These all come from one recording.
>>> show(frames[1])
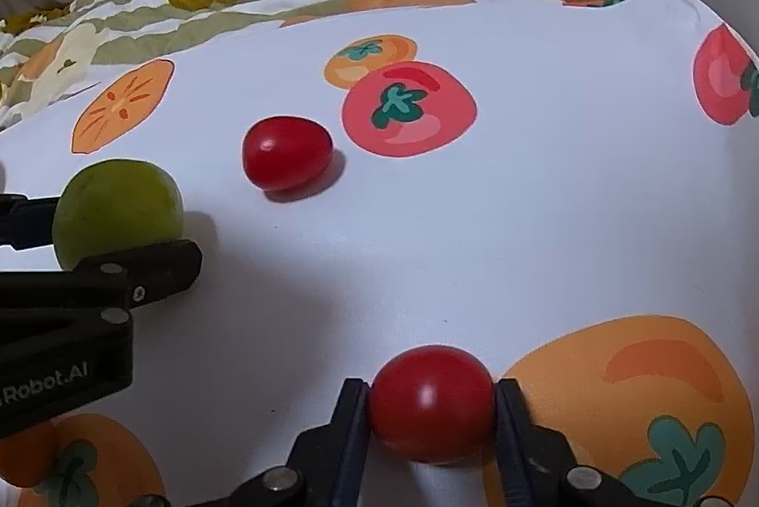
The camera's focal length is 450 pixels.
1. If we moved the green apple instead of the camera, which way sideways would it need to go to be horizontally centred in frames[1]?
right
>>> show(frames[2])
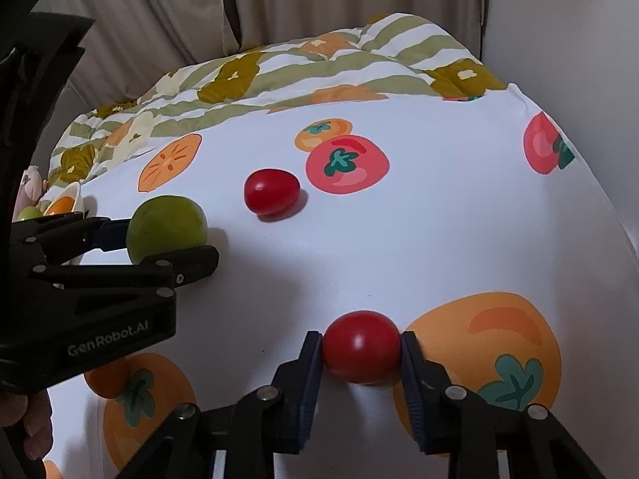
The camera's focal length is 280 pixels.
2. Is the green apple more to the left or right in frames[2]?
left
